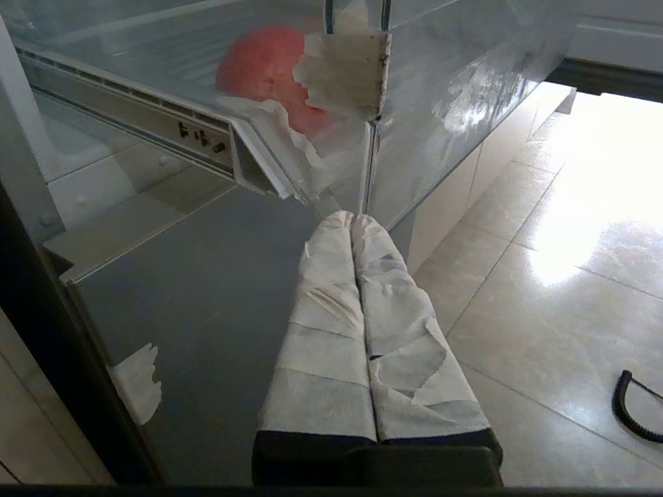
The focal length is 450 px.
- When you look at this photo, can you tell me which of the two, the spot at (588,408) or the spot at (97,266), is positioned farther away from the camera that took it?
(a) the spot at (588,408)
(b) the spot at (97,266)
- (a) the spot at (588,408)
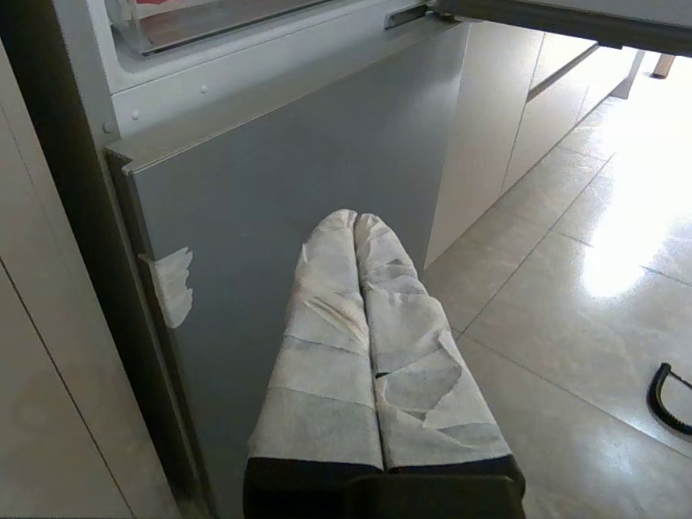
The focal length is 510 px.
- When you look at this photo, can you tell me which of the two, the spot at (224,174) or the spot at (545,382), is positioned farther away from the camera that took it?
(a) the spot at (545,382)
(b) the spot at (224,174)
- (a) the spot at (545,382)
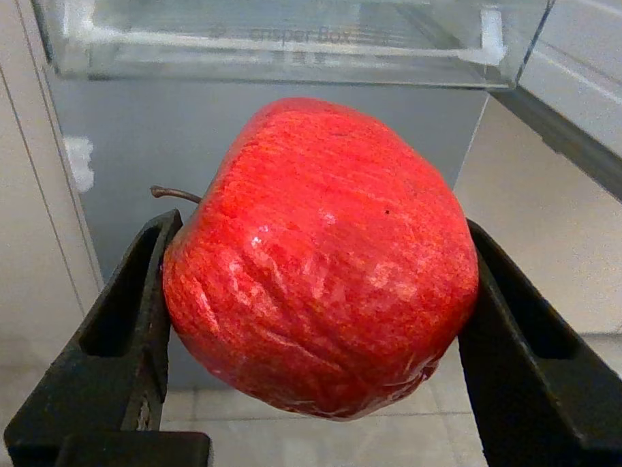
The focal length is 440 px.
- When you look at this photo, can you tell me which of the two, the spot at (358,26) or the spot at (447,166), is positioned farther away from the camera that took it?
(a) the spot at (358,26)
(b) the spot at (447,166)
- (b) the spot at (447,166)
